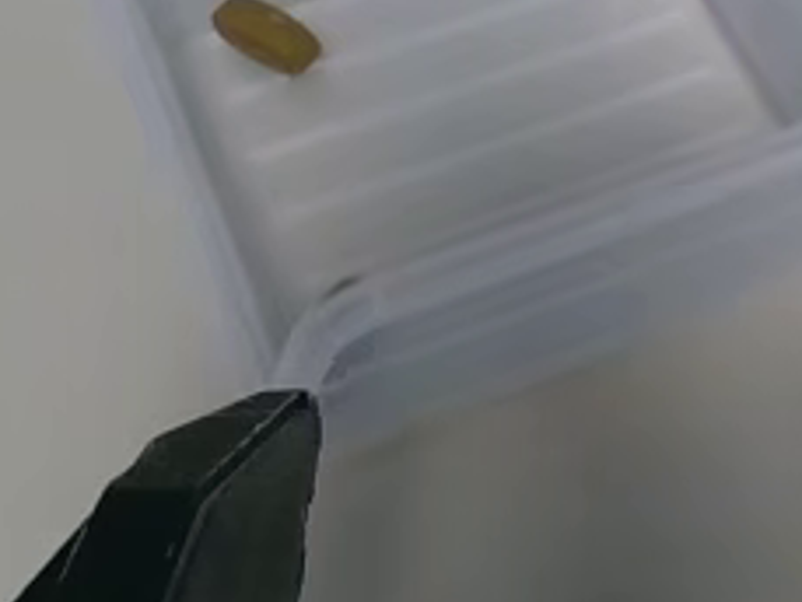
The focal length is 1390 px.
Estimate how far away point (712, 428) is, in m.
0.207
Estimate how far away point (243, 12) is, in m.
0.228
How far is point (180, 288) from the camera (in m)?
0.217
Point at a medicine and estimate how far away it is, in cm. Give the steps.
Pixel: (271, 36)
Opposite edges: (219, 11), (313, 57)
Apparent span = √((313 − 219)² + (57 − 11)²) = 105 px
Real span ≈ 1.7 cm
Distance = focal length × real span / apparent span = 1390 × 1.7 / 105 = 22.5 cm
